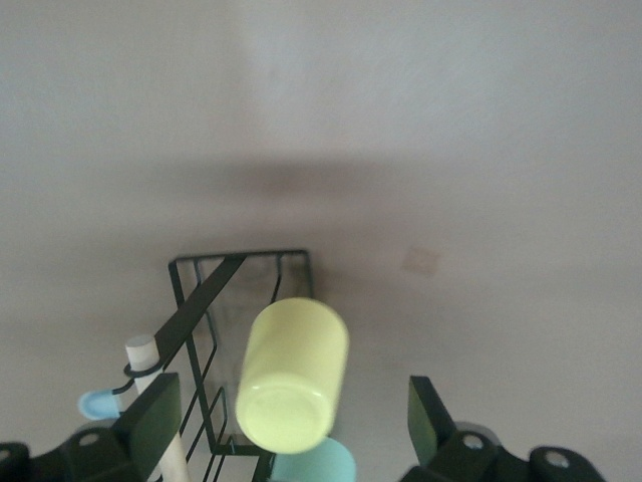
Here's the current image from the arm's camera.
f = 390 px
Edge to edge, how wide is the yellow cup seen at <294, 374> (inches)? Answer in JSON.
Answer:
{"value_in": 2.3}
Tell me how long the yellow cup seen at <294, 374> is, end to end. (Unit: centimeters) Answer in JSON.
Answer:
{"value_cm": 9.2}
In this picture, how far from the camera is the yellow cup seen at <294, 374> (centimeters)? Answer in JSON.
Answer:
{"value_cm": 20.9}
